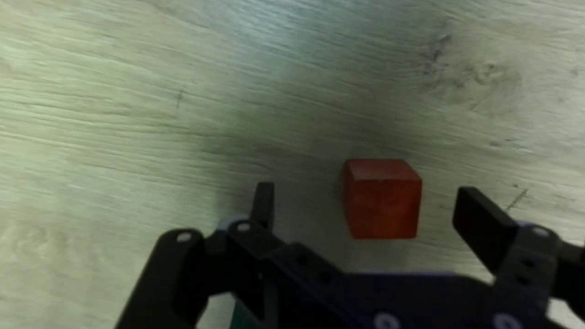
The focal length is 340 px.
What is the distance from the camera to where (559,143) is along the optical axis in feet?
0.733

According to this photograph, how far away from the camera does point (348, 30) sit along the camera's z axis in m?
0.205

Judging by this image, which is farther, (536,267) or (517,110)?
(517,110)

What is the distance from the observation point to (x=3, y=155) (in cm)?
22.9

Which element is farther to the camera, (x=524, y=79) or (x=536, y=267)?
(x=524, y=79)

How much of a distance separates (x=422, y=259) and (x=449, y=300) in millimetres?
177

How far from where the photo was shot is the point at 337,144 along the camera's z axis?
0.225m

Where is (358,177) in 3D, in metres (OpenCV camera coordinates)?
(0.037, 0.007, 0.189)

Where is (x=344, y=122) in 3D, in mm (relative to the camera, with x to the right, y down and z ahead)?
(34, -28, 221)

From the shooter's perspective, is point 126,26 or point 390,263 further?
point 390,263

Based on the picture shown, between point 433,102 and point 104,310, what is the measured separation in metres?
0.285

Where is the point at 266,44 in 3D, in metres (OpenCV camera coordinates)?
(-0.016, -0.074, 0.207)

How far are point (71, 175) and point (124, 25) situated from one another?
0.354 feet

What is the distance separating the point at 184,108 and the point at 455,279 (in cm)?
18.3

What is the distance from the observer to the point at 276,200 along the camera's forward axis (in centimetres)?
23.6

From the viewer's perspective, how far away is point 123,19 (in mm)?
204

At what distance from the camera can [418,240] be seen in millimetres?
245

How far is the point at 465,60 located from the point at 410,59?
0.034 meters

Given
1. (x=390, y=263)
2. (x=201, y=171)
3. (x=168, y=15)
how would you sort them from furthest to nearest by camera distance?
(x=390, y=263) → (x=201, y=171) → (x=168, y=15)

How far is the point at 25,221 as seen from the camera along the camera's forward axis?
24.1 cm

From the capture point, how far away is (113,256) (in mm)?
248

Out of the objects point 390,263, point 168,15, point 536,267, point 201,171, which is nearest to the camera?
point 536,267

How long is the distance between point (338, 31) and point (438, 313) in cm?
17.0
